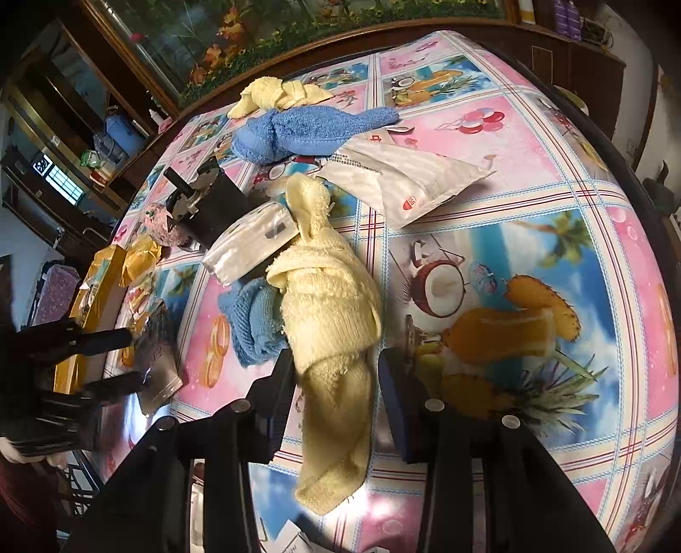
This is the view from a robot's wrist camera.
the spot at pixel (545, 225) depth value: 11.2 cm
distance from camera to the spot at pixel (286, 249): 14.2 cm
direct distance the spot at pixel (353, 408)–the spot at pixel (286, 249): 8.9 cm
